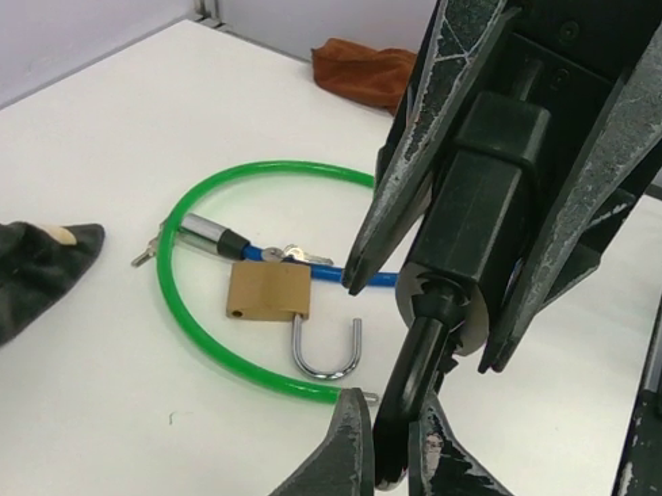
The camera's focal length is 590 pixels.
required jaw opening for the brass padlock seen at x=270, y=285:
6.6 cm
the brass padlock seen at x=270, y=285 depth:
48.8 cm
